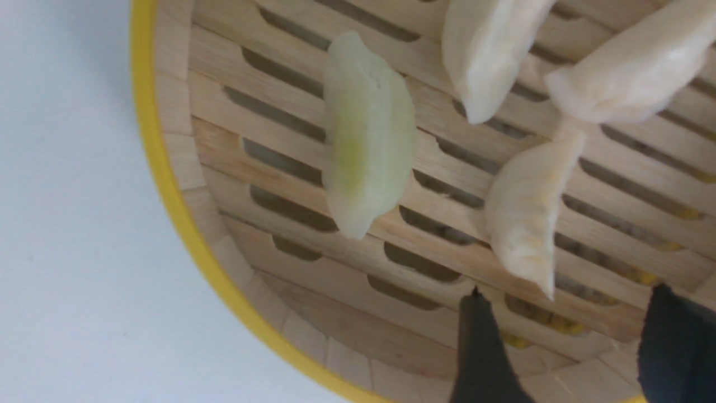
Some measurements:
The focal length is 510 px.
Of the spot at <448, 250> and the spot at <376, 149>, the spot at <376, 149> is higher.
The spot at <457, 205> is 2.8 cm above the table.
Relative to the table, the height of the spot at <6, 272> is 0.0 cm.
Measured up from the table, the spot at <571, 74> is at 4.1 cm.
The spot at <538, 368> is 2.9 cm above the table.
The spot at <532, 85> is 3.1 cm above the table.
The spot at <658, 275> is 3.0 cm above the table.
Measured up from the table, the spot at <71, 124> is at 0.0 cm.
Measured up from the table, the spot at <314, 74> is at 3.0 cm.
